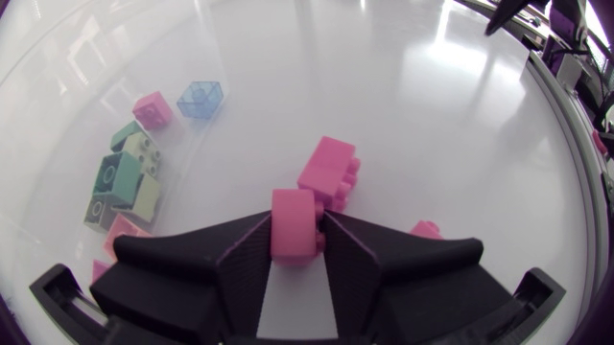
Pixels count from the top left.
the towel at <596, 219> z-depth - Not in this picture.
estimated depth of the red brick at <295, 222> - 9.4 cm.
